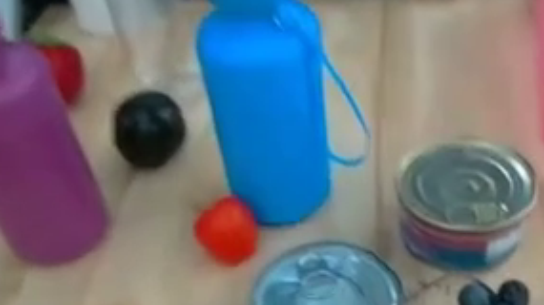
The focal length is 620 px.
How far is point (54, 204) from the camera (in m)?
0.388
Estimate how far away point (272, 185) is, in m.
0.399
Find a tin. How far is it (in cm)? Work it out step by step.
Position in the image: (466, 183)
Edges: (401, 205), (533, 205)
Apparent span = 533 - 401 = 132 px
Real span: about 7.6 cm
Depth = focal length * real span / apparent span = 620 * 7.6 / 132 = 35.7 cm
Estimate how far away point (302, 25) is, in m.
0.338
